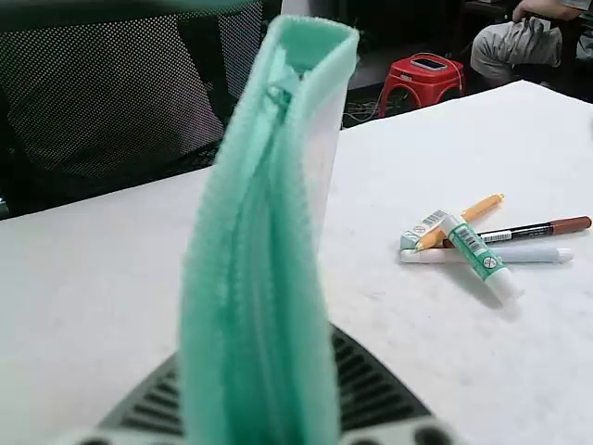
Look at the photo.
From the camera's point of view, which is nearer: the white pen seen at (537, 254) or the surface at (218, 401)?
Answer: surface at (218, 401)
How far does the camera sit from the surface at (493, 297)? Use millimetres. Just the number.
Answer: 333
Depth-wise, how much farther is the surface at (116, 260) than the surface at (150, 336)? Use millimetres. Just the number.
Answer: 72
Camera distance of the surface at (509, 288)? Use millimetres. Just the number.
Answer: 318
